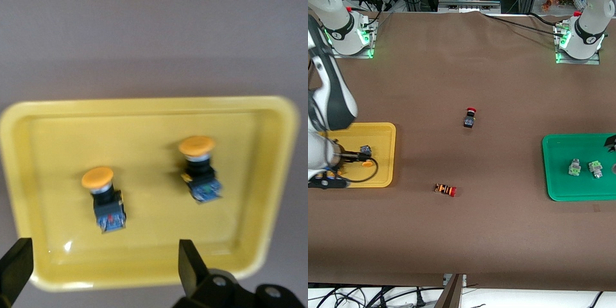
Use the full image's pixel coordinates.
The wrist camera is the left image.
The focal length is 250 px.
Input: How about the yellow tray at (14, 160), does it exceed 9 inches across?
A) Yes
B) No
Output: A)
